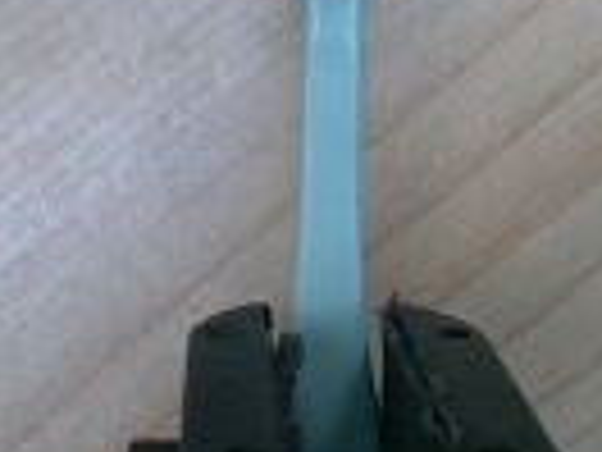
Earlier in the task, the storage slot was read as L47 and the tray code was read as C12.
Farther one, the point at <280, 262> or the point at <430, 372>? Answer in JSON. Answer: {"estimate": "point at <280, 262>"}
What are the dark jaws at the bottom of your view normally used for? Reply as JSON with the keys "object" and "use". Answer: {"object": "gripper jaws", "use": "grasping and holding things"}
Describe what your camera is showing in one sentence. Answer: A long, narrow, pale blue-green object lies between two dark gripper fingers, above a light wood-grain surface.
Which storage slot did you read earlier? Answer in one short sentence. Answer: The storage slot was L47.
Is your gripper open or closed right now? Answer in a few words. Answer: Partly open, fingers apart.
